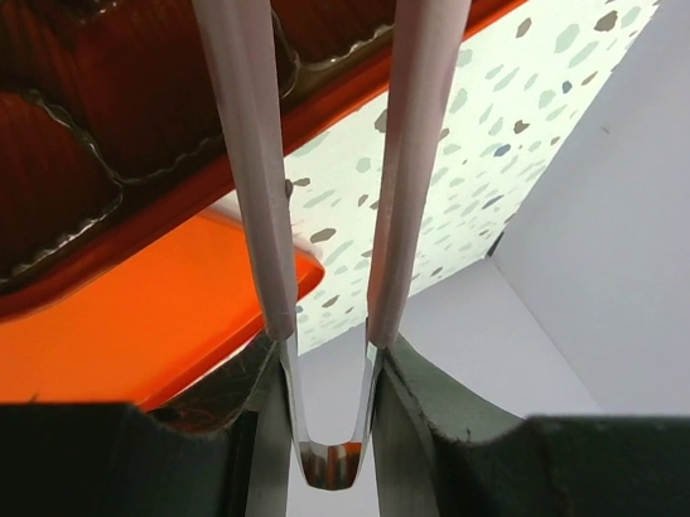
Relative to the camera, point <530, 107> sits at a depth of 297 mm.
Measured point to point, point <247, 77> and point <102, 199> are 57 mm apart.
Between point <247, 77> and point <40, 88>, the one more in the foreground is point <247, 77>.
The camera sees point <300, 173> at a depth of 228 mm.
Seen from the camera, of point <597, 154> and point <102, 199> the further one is point <597, 154>.
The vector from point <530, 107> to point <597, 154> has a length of 145 mm.
